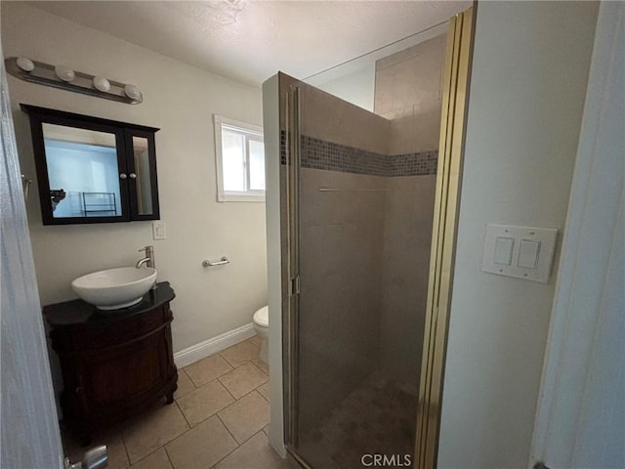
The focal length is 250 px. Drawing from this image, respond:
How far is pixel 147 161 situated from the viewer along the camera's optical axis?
5.79 ft

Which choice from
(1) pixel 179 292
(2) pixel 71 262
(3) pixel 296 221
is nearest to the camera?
(3) pixel 296 221

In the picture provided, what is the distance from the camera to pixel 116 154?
164cm

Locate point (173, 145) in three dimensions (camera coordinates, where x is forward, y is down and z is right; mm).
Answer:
(1894, -672, -1046)

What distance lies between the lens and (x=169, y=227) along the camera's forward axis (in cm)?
194

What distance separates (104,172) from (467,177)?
2.00 metres

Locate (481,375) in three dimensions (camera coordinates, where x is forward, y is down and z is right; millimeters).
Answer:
(597, 334, 401)

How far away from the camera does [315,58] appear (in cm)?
182

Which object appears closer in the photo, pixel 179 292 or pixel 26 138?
pixel 26 138

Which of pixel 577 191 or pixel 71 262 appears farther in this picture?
pixel 71 262

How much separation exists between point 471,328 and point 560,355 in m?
0.23

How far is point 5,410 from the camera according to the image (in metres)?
0.28

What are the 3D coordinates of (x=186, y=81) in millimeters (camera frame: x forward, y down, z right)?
(1903, -1155, -956)

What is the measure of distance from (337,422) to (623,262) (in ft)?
5.59

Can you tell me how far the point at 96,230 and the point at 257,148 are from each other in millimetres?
1459

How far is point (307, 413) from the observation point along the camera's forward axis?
4.80 ft

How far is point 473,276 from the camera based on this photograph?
59cm

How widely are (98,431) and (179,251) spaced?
1.13m

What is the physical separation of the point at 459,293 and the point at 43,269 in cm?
211

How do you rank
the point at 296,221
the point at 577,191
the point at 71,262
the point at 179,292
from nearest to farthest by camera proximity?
the point at 577,191 < the point at 296,221 < the point at 71,262 < the point at 179,292

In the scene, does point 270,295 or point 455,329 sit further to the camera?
point 270,295

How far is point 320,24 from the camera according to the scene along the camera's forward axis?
4.80ft

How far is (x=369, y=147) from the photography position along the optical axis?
1693mm
